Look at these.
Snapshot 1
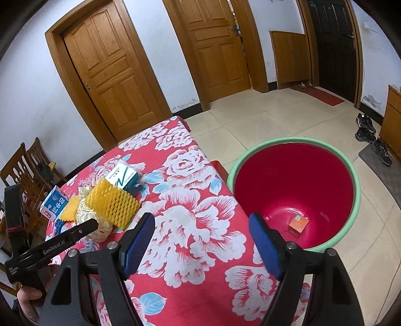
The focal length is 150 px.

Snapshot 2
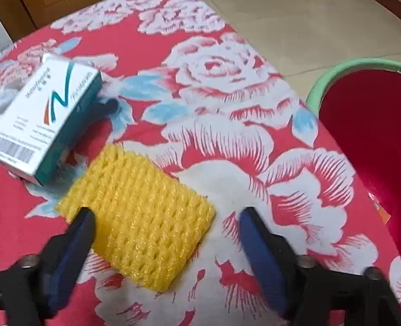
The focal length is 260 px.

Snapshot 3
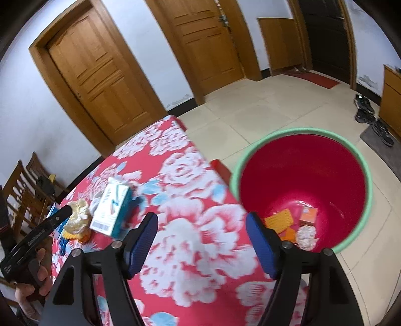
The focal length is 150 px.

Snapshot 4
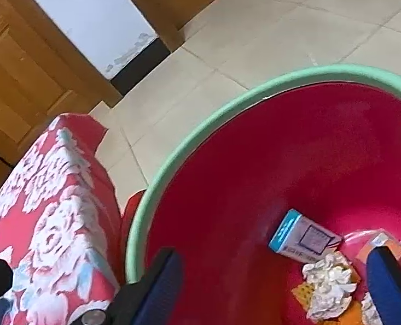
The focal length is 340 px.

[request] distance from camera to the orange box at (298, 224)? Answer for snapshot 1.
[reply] Approximately 1 ft.
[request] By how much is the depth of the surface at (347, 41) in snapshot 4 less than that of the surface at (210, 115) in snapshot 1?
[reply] 2 ft.
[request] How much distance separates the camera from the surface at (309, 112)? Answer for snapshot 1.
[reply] Approximately 4 ft.
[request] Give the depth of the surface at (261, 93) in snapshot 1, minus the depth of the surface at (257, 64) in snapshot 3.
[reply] 1 ft.
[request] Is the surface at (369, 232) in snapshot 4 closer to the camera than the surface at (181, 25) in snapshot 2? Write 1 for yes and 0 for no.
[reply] 0
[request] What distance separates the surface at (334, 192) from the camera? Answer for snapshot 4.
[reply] Approximately 1 ft.
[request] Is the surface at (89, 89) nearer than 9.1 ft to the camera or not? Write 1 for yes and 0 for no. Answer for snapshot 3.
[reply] 1
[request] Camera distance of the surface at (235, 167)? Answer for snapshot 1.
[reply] Approximately 1 ft.
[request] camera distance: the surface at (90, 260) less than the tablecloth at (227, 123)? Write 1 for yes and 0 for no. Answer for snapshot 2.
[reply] 1
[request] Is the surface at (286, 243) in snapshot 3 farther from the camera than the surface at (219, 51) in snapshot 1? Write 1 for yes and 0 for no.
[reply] 0
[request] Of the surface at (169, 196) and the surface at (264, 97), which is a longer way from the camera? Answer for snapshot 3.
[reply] The surface at (264, 97).
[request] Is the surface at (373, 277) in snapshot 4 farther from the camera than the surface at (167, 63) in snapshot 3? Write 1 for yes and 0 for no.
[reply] 0
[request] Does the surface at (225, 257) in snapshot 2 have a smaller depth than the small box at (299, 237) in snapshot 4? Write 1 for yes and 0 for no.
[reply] 1
